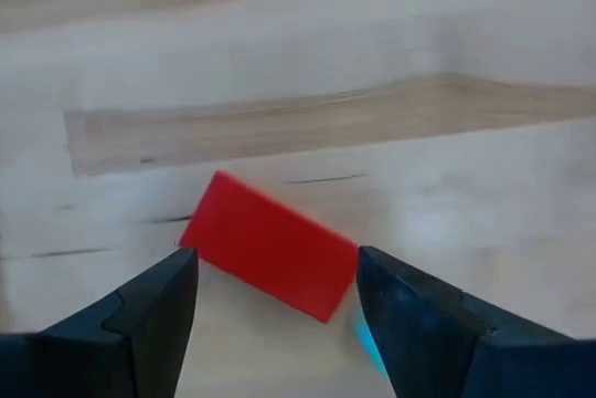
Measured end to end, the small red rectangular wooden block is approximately 6.0 centimetres.
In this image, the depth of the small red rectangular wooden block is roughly 12.3 centimetres.
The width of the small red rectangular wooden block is 2.9 centimetres.
